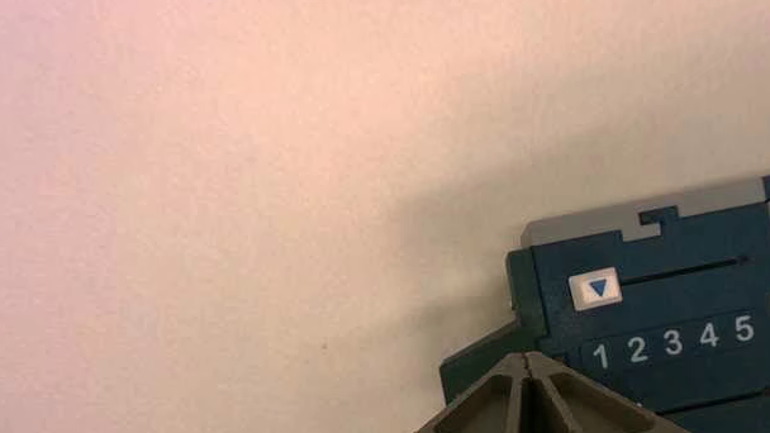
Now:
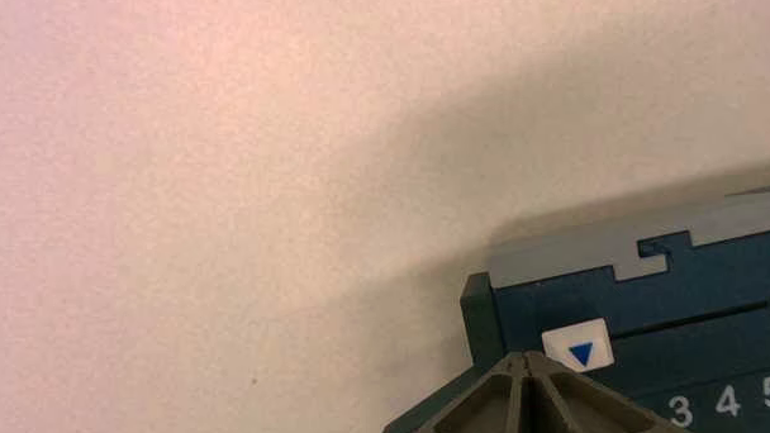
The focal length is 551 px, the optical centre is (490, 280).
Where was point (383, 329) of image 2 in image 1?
[433, 304]
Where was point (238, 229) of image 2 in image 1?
[321, 221]
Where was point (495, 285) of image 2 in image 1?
[533, 243]
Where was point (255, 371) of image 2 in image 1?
[327, 337]
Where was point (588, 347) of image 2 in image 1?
[603, 282]
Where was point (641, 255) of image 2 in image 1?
[642, 223]
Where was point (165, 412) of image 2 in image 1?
[251, 369]
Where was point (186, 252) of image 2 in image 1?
[278, 238]
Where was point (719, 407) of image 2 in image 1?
[702, 339]
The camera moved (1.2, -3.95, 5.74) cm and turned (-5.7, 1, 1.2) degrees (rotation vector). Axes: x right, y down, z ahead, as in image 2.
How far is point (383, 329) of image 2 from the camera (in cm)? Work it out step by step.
Match in image 1: (433, 304)
Lens distortion: small
Corrected for the turn = (433, 304) rotated by (5.7, -1, -1.2) degrees = (423, 250)
Disparity in y = 250 − 329 = -79 px
Pixels from centre = 250 − 280 = -30 px
Depth = (focal length × move down − pixels from centre × move ahead) / disparity = (551 × (-3.95) − (-30) × 5.74) / (-79) = (-2176.45 − (-172.2)) / (-79) = -2004.25 / (-79) = 25.4 cm
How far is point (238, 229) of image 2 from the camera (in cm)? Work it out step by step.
Match in image 1: (321, 221)
Lens distortion: small
Corrected for the turn = (321, 221) rotated by (5.7, -1, -1.2) degrees = (306, 168)
Disparity in x = 306 − 238 = 68 px
Pixels from centre = 306 − 490 = -184 px
Depth = (focal length × move right − pixels from centre × move ahead) / disparity = (551 × 1.2 − (-184) × 5.74) / 68 = (661.2 − (-1056.16)) / 68 = 1717.36 / 68 = 25.3 cm
